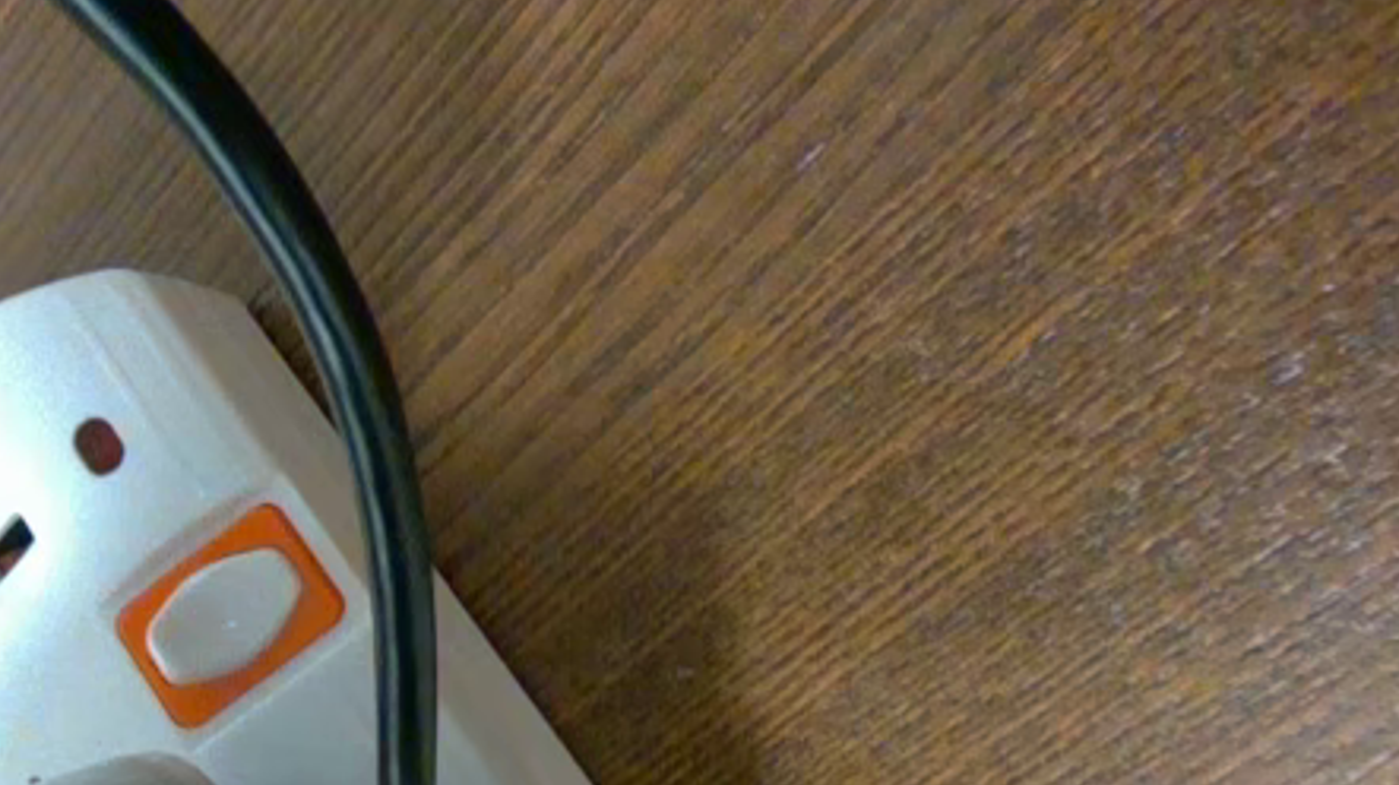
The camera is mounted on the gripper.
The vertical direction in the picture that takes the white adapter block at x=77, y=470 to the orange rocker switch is down.
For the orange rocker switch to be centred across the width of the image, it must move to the right.
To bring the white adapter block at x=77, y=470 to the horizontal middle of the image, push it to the right.
